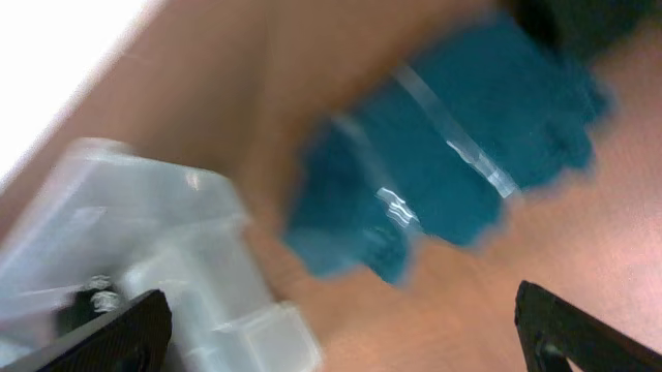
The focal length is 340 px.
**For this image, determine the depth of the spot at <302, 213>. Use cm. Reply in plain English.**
It's 26.3 centimetres away.

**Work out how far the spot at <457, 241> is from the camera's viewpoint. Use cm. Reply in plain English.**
Roughly 24.1 centimetres.

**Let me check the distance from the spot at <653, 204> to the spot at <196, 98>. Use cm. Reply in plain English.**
Estimated: 43.3 centimetres.

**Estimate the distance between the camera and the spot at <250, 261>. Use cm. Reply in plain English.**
Depth: 36.7 centimetres.

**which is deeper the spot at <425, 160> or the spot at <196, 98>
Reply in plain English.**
It's the spot at <196, 98>.

